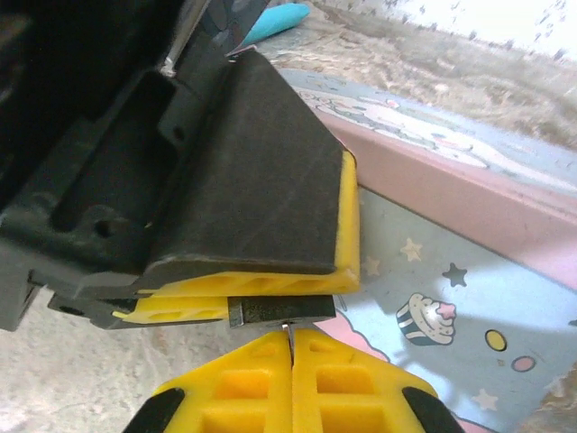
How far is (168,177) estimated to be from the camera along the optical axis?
2.60 inches

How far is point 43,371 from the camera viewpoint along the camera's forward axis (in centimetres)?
16.8

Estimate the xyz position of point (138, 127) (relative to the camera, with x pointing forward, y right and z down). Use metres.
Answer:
(0.063, -0.027, -0.016)

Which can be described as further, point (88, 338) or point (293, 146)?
point (88, 338)

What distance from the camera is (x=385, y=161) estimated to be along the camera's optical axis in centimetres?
9.8

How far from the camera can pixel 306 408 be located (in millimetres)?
58

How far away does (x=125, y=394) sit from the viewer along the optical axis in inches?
6.31

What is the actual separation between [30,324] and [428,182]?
0.688 ft

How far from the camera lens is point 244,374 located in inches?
2.82

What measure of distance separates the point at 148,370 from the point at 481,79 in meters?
0.433

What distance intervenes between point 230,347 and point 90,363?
6.8cm

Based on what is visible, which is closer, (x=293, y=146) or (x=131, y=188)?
(x=131, y=188)

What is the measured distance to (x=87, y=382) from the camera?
0.164 m

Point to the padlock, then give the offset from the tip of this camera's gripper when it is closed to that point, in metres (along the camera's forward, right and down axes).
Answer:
(279,310), offset (-0.002, -0.004, -0.011)

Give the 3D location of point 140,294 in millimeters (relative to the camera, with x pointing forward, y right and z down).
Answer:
(65, -28, 14)

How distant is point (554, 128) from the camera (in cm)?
32.0

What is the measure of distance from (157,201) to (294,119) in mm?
38

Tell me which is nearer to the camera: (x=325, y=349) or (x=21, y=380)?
(x=325, y=349)
